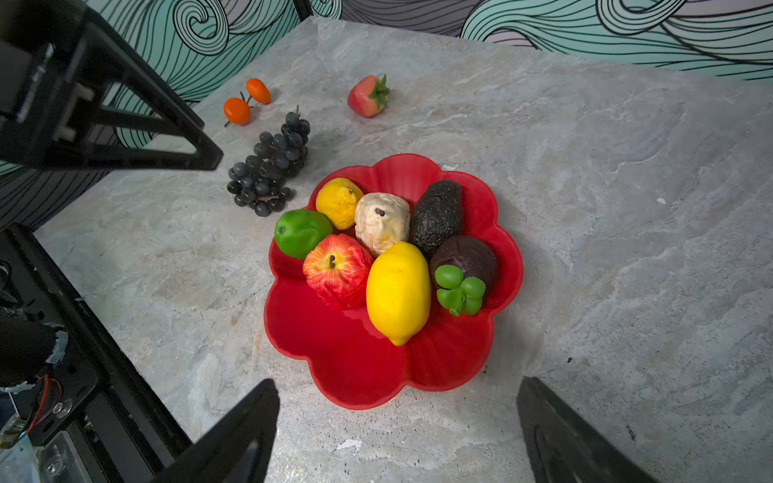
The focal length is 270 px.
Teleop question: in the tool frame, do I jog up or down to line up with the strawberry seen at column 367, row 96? Up.
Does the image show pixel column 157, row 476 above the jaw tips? No.
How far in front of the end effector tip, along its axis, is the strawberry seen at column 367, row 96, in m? 0.420 m.
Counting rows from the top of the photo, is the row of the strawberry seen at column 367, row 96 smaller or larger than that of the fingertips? Smaller.
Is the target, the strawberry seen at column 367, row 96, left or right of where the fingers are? Left.
